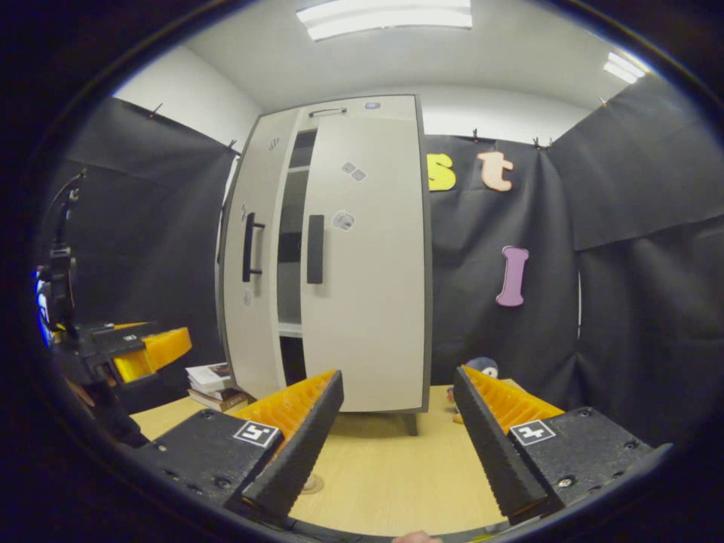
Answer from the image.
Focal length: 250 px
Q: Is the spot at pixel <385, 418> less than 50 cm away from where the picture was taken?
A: no
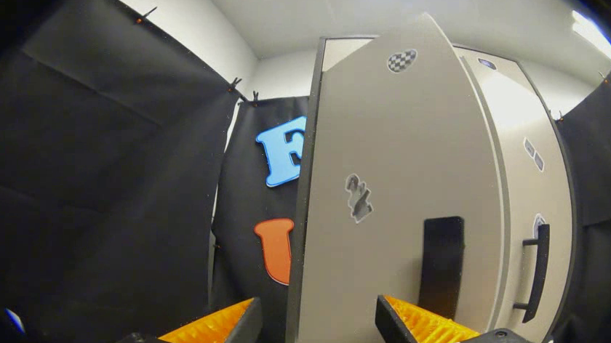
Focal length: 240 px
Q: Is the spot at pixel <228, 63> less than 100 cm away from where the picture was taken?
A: no
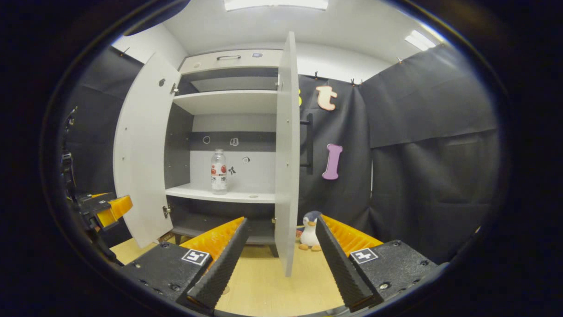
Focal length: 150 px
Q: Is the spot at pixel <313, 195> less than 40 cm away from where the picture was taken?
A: no
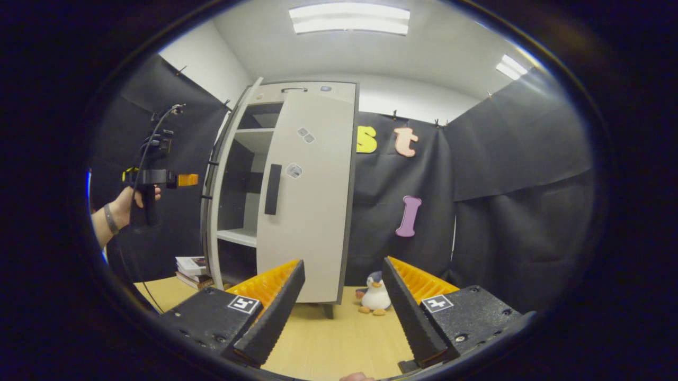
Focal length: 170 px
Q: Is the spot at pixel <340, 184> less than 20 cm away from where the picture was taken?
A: no
